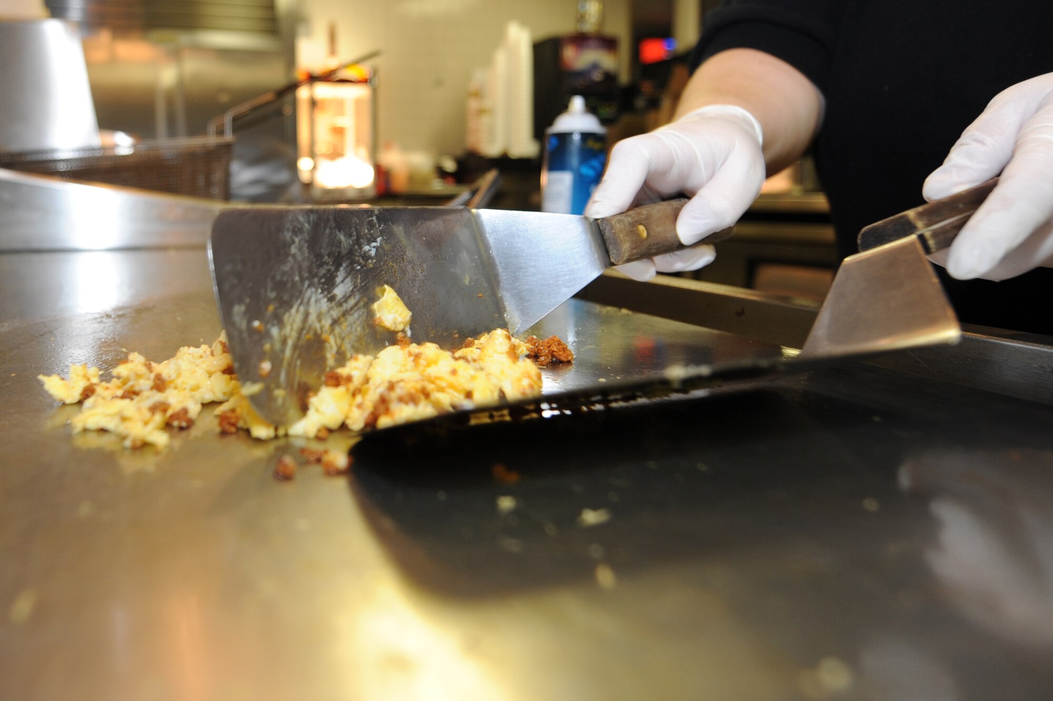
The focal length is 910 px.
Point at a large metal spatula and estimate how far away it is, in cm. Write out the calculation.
Pixel: (410, 254)
Edges: (221, 308), (726, 233)
Apparent size = √((726 - 221)² + (308 - 233)²) = 511 px
Actual size ≈ 31.1 cm
Depth = focal length × actual size / apparent size = 910 × 31.1 / 511 = 55.4 cm
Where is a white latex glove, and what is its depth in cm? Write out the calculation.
Pixel: (688, 169)
Edges: (619, 266), (758, 123)
Apparent size = √((758 - 619)² + (266 - 123)²) = 199 px
Actual size ≈ 15.2 cm
Depth = focal length × actual size / apparent size = 910 × 15.2 / 199 = 69.5 cm
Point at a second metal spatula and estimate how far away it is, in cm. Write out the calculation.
Pixel: (894, 282)
Edges: (826, 356), (995, 179)
Apparent size = √((995 - 826)² + (356 - 179)²) = 245 px
Actual size ≈ 13.2 cm
Depth = focal length × actual size / apparent size = 910 × 13.2 / 245 = 49.0 cm
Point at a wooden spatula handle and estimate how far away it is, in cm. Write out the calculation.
Pixel: (646, 231)
Edges: (603, 238), (733, 227)
Apparent size = √((733 - 603)² + (238 - 227)²) = 130 px
Actual size ≈ 9.0 cm
Depth = focal length × actual size / apparent size = 910 × 9.0 / 130 = 63.0 cm
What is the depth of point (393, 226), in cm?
57.0
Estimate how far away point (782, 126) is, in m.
0.857
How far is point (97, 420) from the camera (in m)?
0.477
